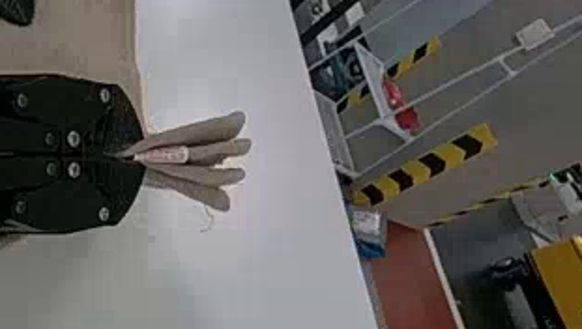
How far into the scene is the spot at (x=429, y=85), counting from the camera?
2.21 m
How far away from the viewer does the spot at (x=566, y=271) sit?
3.27 m
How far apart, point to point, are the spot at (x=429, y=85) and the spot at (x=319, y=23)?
0.69 m
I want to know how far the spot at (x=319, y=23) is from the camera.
2.22 m
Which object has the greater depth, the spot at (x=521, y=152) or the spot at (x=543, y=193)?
The spot at (x=543, y=193)
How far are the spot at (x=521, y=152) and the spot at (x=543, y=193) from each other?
4.60 m
